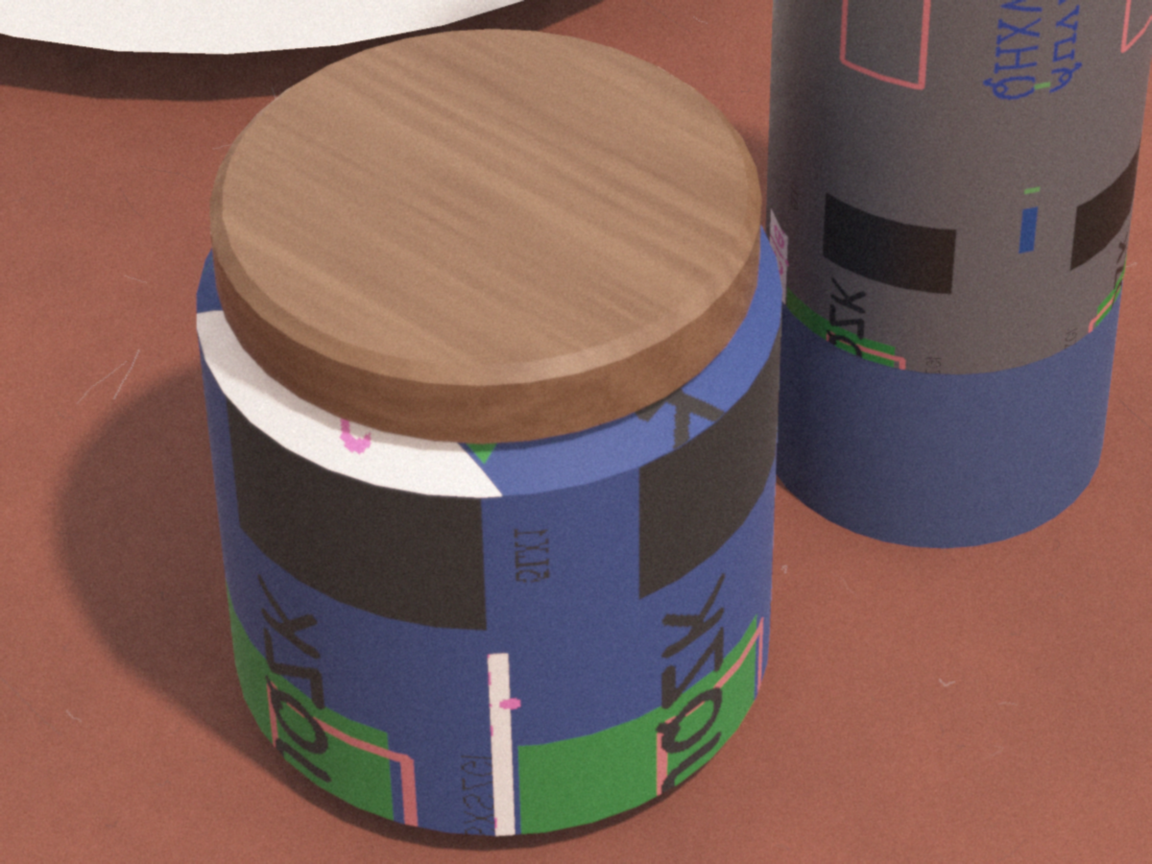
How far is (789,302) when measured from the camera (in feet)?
1.92

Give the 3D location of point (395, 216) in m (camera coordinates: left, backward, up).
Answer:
(0.026, -0.513, 0.031)

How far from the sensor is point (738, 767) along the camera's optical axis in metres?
0.57

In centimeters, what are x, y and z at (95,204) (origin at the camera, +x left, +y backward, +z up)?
(9.1, -67.1, 4.3)

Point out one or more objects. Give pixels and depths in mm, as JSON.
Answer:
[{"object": "jar", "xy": [493, 427], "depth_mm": 495}]

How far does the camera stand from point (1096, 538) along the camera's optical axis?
23.76 inches

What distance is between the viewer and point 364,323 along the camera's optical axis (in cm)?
49.6

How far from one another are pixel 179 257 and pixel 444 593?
16.6cm

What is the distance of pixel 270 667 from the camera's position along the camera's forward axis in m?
0.55

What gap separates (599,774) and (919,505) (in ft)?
0.28

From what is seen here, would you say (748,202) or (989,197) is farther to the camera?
(989,197)

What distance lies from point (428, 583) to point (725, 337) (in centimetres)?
5.5

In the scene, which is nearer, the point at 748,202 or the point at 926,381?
the point at 748,202

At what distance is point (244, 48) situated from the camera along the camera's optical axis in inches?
26.68

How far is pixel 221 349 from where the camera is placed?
519 mm

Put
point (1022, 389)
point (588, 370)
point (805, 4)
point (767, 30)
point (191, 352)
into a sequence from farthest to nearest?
1. point (767, 30)
2. point (191, 352)
3. point (1022, 389)
4. point (805, 4)
5. point (588, 370)

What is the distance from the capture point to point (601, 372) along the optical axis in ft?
1.62

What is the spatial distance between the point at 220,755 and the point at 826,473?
113mm
